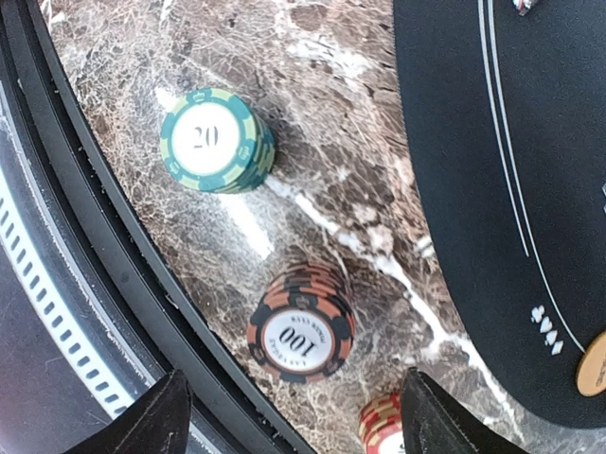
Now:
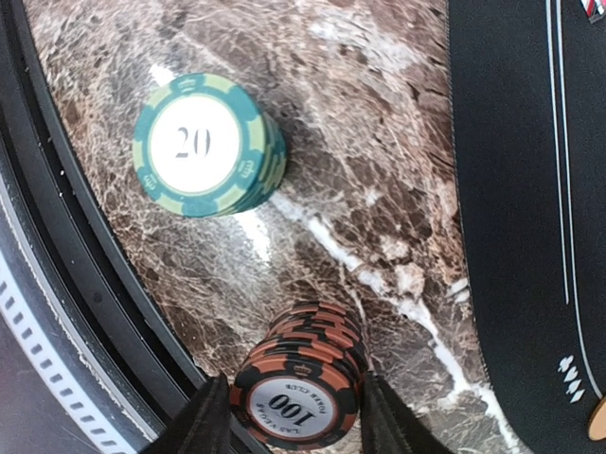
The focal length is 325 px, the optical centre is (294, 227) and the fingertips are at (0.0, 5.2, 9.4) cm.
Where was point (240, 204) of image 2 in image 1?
[241, 180]
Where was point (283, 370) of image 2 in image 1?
[288, 304]
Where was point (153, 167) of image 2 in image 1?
[176, 157]
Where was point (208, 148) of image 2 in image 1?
[216, 140]
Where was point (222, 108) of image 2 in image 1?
[225, 111]
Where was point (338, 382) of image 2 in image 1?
[332, 311]
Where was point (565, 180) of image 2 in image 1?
[507, 147]
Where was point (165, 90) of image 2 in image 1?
[182, 101]
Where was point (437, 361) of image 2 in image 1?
[415, 312]
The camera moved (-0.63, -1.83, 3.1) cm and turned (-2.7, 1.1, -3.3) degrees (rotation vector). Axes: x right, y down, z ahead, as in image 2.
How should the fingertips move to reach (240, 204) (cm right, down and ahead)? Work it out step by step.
In image 1: (241, 180)
Lens distortion: small
Without the rotation = (241, 180) rotated by (2.7, -1.1, 3.3) degrees = (237, 161)
Disparity in y = 161 - 204 = -43 px
Pixels from centre = 161 - 227 = -66 px
Depth = (focal length * move down - pixels from centre * move ahead) / disparity = (325 * (-1.83) - (-66) * 3.1) / (-43) = (-594.75 - (-204.6)) / (-43) = -390.15 / (-43) = 9.1 cm
Right of the camera = (x - centre x) * depth / focal length = (240 - 294) * 9.1 / 325 = -1.5 cm
Down from the camera = (y - centre y) * depth / focal length = (204 - 227) * 9.1 / 325 = -0.6 cm
From the fingertips = (right, down, depth) - fingertips = (-1.5, -0.6, 9.1) - (0.0, 5.2, 9.4) = (-1.5, -5.8, -0.3) cm
Between the fingers? no
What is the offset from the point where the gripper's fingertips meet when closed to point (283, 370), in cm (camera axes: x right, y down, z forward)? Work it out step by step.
In image 1: (288, 304)
Lens distortion: too large to triangulate
Estimated depth ≈ 8.4 cm
Right of the camera ≈ -0.3 cm
Down from the camera ≈ 3.9 cm
From the fingertips = (right, down, depth) - fingertips = (-0.3, 3.9, 8.4) - (0.0, 5.2, 9.4) = (-0.3, -1.3, -1.0) cm
Between the fingers? maybe
